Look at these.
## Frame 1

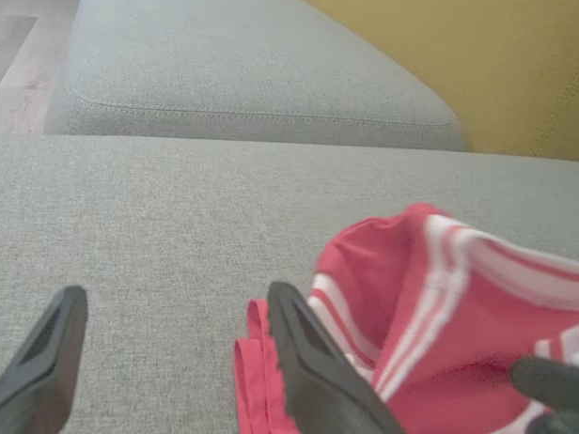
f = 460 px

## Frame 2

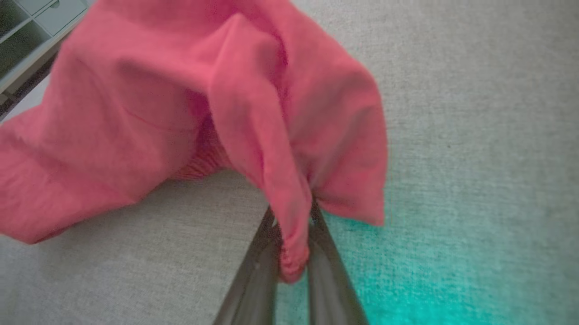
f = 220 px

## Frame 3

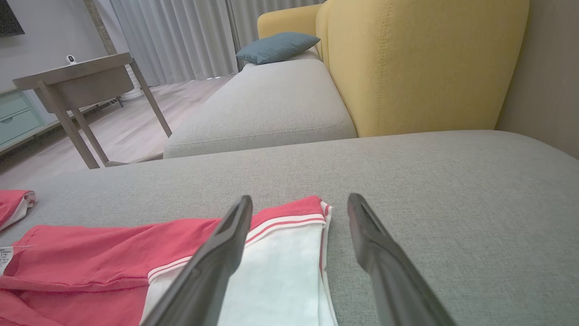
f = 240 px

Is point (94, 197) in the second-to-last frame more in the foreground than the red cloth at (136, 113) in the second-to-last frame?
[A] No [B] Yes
[A] No
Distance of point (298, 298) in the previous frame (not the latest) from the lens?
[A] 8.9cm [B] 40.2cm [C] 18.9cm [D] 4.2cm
[A] 8.9cm
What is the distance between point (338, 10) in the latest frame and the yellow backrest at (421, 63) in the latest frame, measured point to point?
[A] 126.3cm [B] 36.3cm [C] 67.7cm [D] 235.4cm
[C] 67.7cm
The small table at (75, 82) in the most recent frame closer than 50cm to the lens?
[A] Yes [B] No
[B] No
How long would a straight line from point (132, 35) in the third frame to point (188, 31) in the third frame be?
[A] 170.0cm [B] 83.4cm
[B] 83.4cm
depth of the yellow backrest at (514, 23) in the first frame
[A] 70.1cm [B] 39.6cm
[A] 70.1cm
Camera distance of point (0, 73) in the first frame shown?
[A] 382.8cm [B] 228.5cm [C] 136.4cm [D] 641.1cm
[C] 136.4cm
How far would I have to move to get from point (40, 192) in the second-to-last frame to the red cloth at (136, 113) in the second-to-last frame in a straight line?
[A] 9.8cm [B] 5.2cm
[A] 9.8cm
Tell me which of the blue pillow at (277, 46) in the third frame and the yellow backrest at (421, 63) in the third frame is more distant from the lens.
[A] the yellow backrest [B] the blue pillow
[B] the blue pillow
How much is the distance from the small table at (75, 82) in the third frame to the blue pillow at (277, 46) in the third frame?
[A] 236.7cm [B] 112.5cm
[B] 112.5cm
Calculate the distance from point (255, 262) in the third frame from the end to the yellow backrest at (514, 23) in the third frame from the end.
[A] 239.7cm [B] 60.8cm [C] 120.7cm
[B] 60.8cm
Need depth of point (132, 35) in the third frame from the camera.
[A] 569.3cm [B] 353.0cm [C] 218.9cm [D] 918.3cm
[B] 353.0cm
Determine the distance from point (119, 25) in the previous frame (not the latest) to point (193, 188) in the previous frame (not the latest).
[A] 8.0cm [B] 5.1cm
[A] 8.0cm
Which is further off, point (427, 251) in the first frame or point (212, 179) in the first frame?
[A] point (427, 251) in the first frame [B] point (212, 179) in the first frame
[B] point (212, 179) in the first frame
